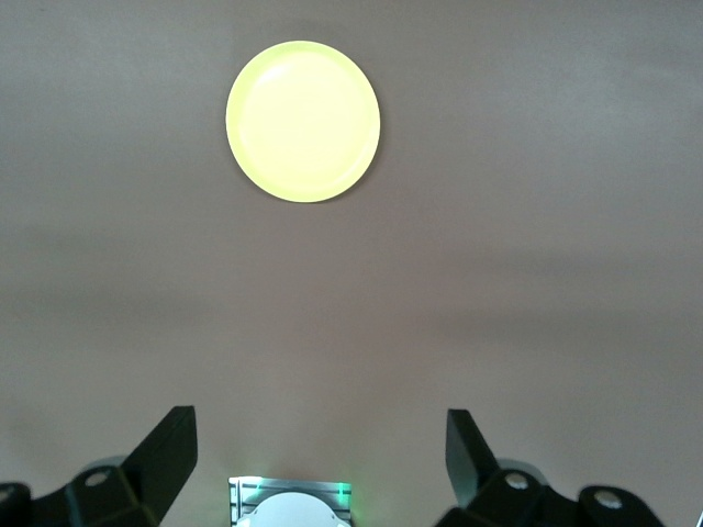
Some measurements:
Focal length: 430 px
### Answer this for the image: point <523, 324> closer to the camera than point <544, 22>?
No

### Does the camera see point <669, 373> from a shorter distance than point <279, 142>?
No

### Would you say point <687, 474> lies more than 30cm from where the camera is?
Yes

### Depth comparison between point <44, 68> and point <149, 361>: which is farther?
point <149, 361>

### What's the distance between point <669, 373> and point <44, 68>? (in centimetres) Leave out the unit.
93

